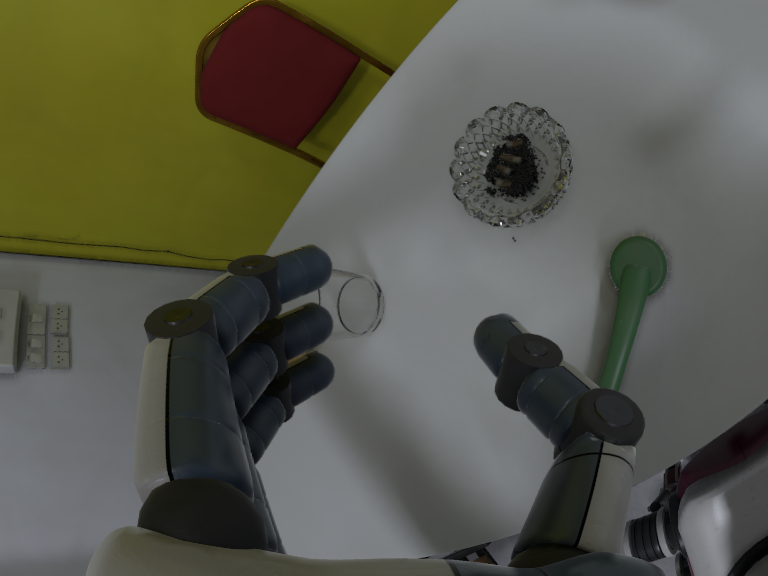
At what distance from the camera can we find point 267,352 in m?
0.107

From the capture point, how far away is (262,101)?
0.807m

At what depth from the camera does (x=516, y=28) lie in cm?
28.6

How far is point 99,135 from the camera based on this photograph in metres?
0.751

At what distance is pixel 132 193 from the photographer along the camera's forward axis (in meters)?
0.976

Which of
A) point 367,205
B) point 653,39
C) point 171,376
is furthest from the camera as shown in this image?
point 367,205

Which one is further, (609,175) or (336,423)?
(336,423)

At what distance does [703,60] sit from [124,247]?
5.205 feet

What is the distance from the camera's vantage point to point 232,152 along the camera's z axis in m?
1.057

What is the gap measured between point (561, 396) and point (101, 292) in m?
1.465

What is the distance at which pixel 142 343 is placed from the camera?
1075mm

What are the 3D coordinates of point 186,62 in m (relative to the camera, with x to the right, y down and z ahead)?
(-0.530, -0.606, 0.730)

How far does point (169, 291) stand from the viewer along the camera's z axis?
1.276 metres

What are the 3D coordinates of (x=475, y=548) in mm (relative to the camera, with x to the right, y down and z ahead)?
(198, 564, 618)

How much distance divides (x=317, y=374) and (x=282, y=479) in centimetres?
50.4

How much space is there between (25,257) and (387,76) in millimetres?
1487

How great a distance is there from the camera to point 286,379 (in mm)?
126

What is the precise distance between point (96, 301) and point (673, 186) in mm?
1515

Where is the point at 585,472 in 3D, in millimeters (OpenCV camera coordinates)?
(44, 40, 63)

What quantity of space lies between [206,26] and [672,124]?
3.261 feet

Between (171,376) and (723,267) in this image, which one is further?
(723,267)

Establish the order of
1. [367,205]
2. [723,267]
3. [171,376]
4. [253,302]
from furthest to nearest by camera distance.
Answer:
[367,205] > [723,267] > [253,302] > [171,376]

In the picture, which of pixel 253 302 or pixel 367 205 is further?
pixel 367 205
